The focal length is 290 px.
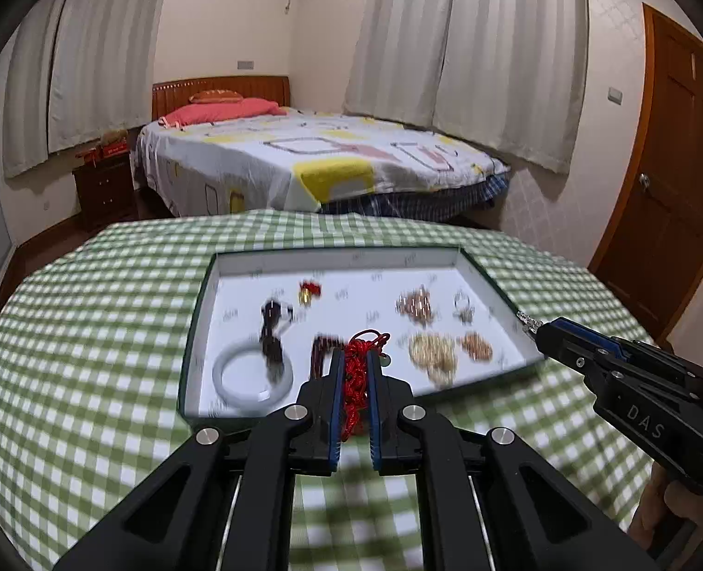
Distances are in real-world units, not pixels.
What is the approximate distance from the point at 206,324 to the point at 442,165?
3.366 feet

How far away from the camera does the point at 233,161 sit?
63.5cm

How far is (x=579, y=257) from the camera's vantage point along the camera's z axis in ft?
4.23

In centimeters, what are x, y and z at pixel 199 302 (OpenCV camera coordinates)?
(-14.3, 1.6, 24.2)

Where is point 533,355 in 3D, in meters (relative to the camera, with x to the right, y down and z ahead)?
(0.193, 0.074, 0.251)

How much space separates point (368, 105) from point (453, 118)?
67.0cm

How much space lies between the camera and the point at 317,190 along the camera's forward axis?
55.1 centimetres

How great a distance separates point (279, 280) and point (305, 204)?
0.851 feet

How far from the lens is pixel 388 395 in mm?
84

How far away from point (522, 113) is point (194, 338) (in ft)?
5.70

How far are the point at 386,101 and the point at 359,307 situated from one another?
1.89m

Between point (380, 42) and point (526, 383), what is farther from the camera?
point (380, 42)

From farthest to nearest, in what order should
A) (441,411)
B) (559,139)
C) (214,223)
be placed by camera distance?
(559,139) > (214,223) > (441,411)

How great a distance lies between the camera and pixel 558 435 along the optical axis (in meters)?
0.19

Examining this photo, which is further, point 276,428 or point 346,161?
point 346,161

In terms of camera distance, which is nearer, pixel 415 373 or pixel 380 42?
pixel 415 373

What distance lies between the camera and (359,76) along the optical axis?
1.71m

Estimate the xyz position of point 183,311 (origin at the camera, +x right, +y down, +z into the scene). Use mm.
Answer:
(-185, 28, 273)

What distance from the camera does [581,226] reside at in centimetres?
122.3

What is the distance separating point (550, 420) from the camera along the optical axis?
0.665ft

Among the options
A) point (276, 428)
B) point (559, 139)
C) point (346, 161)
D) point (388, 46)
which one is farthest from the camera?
point (388, 46)

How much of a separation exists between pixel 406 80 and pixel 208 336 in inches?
75.96

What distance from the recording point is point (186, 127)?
4.431 feet
